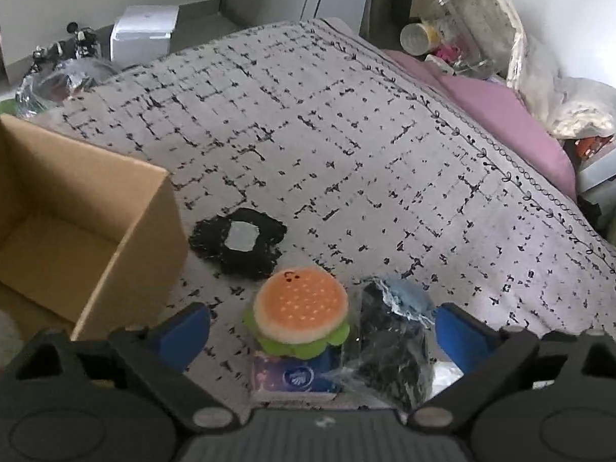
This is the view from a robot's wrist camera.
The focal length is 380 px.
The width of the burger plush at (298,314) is 6.0 cm.
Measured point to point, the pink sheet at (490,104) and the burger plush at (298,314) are 46.9 cm apart.
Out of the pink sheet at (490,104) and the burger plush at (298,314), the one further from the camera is the pink sheet.
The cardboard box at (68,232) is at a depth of 23.6 cm.
